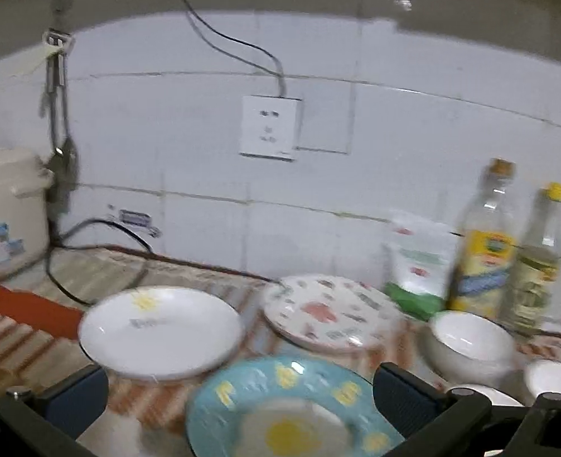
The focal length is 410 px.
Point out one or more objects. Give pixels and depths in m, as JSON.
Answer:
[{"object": "white plate", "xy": [160, 328], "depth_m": 0.512}, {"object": "patterned plate", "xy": [330, 312], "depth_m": 0.605}]

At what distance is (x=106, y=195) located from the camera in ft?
2.373

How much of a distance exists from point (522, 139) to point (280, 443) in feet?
1.752

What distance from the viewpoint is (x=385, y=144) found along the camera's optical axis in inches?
23.56

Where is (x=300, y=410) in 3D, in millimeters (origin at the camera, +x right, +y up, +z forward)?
(23, -183, 396)

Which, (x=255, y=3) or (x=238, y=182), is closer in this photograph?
(x=255, y=3)

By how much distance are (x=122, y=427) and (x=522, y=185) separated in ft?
2.055

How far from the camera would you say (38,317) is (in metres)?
0.510

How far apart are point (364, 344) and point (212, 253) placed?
0.313 m

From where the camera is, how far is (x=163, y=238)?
72.5cm

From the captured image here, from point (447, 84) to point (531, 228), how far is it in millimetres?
247

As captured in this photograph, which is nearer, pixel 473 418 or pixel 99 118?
pixel 473 418

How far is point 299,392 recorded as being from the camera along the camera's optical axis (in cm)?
42.1

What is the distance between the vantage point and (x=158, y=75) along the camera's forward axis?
2.089 feet

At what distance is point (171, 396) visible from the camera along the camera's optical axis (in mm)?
403

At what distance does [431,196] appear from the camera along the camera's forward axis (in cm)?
60.4

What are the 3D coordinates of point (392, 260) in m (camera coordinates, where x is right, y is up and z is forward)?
(0.172, -0.046, 0.624)

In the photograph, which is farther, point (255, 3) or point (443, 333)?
point (255, 3)
